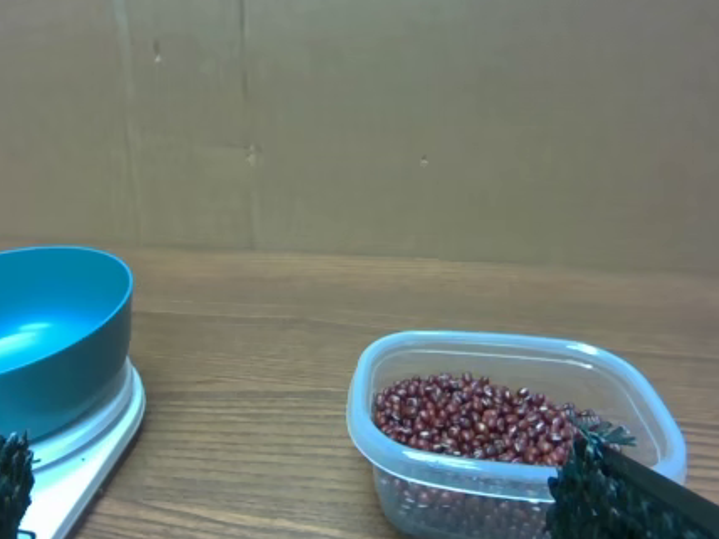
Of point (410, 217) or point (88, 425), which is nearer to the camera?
point (88, 425)

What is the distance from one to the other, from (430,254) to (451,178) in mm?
89

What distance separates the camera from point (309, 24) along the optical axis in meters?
0.546

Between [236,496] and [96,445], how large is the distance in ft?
0.297

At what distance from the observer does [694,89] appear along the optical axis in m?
0.544

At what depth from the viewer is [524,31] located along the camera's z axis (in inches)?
21.05

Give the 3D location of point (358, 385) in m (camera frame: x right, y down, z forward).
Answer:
(-0.001, 0.063, 0.299)

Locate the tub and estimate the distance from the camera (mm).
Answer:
[365, 402], 289 mm

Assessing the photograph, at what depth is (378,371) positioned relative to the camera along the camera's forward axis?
329mm

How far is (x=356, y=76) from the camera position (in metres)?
0.562

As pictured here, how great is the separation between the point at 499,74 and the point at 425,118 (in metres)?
0.081

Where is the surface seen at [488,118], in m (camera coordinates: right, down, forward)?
(0.129, -0.154, 0.569)

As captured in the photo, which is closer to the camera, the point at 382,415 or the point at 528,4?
the point at 382,415

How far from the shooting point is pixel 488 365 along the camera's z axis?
349 mm

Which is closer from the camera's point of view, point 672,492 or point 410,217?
point 672,492

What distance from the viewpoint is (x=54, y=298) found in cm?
38.5

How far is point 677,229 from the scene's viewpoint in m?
0.598

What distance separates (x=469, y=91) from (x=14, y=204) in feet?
1.855
